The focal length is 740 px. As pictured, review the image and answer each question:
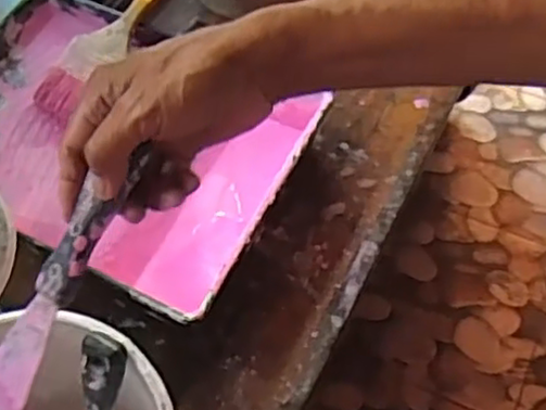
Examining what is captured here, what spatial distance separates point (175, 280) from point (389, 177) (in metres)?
0.246

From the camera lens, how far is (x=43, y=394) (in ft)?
1.905

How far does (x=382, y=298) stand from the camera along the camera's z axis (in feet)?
5.115

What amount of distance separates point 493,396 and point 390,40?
1.213 metres

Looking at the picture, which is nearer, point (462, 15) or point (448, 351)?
point (462, 15)

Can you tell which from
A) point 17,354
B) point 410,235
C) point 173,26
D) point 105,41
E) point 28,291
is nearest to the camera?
point 17,354

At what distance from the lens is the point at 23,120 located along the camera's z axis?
2.447 feet

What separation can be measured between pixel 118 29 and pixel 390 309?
0.953 metres

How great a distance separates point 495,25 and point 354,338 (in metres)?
1.179

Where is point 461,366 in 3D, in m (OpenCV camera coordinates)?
(0.353, 0.305, 1.478)

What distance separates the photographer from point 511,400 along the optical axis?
1.437 metres

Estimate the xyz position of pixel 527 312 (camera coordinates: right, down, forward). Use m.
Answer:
(0.492, 0.211, 1.541)

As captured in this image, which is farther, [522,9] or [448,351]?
[448,351]

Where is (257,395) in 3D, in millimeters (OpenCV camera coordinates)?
(-14, 162, 640)

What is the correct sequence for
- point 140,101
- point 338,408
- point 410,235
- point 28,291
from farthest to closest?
point 410,235 → point 338,408 → point 28,291 → point 140,101

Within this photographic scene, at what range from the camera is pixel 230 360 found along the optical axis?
2.149ft

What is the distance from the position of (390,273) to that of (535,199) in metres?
0.382

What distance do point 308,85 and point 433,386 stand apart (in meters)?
1.174

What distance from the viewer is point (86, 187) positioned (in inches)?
15.10

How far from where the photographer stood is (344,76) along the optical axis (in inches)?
14.92

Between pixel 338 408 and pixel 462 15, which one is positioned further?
pixel 338 408

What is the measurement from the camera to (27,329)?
1.273 feet

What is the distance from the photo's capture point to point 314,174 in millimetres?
788
